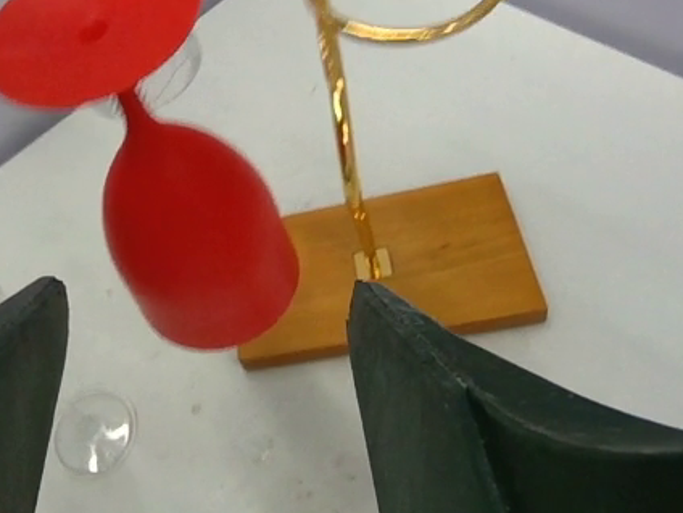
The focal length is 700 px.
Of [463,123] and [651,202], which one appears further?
[463,123]

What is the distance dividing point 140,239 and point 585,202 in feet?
1.26

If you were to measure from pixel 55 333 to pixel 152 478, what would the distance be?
38.7 centimetres

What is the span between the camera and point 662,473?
5.2cm

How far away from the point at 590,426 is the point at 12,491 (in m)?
0.08

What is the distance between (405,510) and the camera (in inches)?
4.44

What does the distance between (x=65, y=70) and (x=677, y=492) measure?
19.5 cm

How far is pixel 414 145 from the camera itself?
1.995 feet

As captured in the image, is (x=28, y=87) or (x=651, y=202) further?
(x=651, y=202)

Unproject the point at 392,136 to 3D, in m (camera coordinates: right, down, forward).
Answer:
(0.042, -0.105, 0.618)

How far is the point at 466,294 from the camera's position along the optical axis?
1.658 feet

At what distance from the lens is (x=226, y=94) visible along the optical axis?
680 mm

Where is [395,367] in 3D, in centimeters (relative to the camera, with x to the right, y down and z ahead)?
(0.8, 1.7, 11.6)

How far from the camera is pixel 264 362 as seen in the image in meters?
0.51

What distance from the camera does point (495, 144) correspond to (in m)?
0.59

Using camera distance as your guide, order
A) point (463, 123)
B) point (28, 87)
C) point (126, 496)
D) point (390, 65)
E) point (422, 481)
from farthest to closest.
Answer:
point (390, 65) > point (463, 123) > point (126, 496) > point (28, 87) > point (422, 481)

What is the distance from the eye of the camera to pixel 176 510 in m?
0.47
